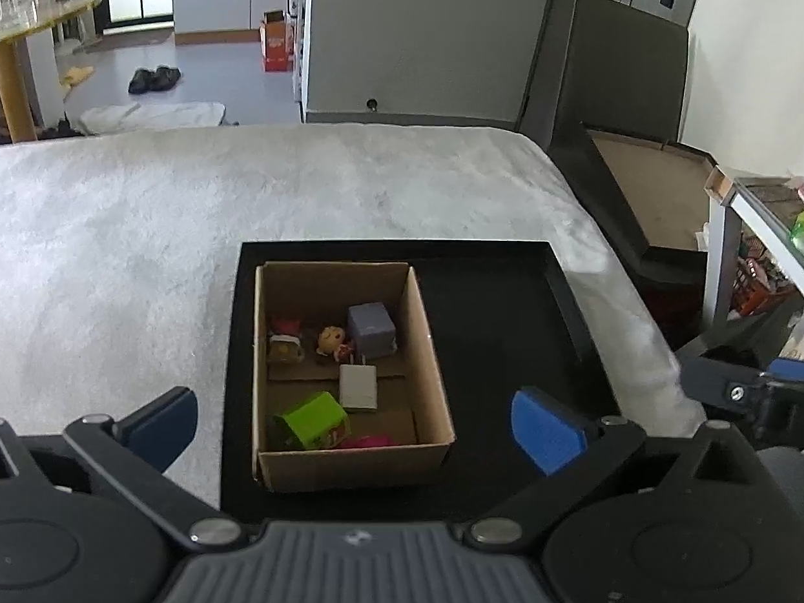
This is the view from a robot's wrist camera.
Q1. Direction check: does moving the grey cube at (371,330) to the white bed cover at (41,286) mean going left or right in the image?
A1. left

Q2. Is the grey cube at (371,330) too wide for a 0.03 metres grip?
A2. yep

